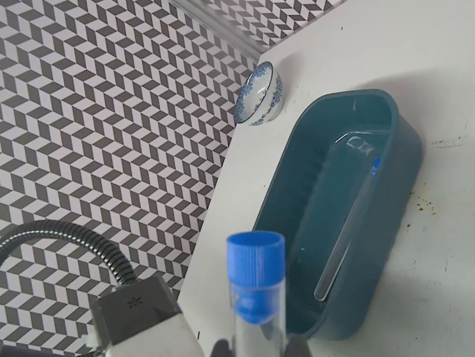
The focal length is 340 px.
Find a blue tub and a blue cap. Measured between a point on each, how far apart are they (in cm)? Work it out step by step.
Blue tub: pixel (410, 146), depth ≈ 31.6 cm
Blue cap: pixel (256, 257), depth ≈ 8.1 cm
Offset across the image ≈ 15.9 cm
Depth offset = 31.6 - 8.1 = 23.5 cm
Distance = sqrt(offset across the image^2 + depth offset^2) = sqrt(15.9^2 + 23.5^2) = 28.4 cm
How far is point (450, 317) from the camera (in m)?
0.26
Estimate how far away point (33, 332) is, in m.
0.59
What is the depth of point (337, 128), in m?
0.44
